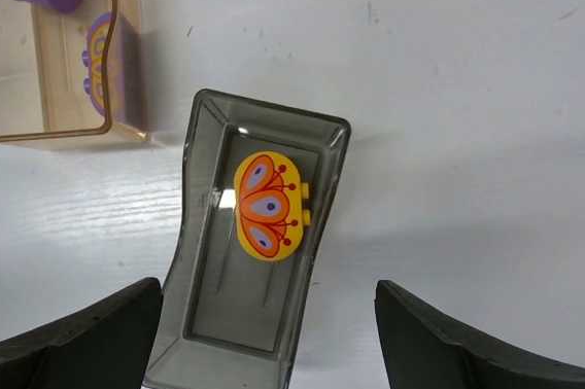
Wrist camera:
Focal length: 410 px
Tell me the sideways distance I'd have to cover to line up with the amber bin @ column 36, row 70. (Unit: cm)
left: 15.9 cm
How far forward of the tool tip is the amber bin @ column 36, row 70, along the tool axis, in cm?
17.4 cm
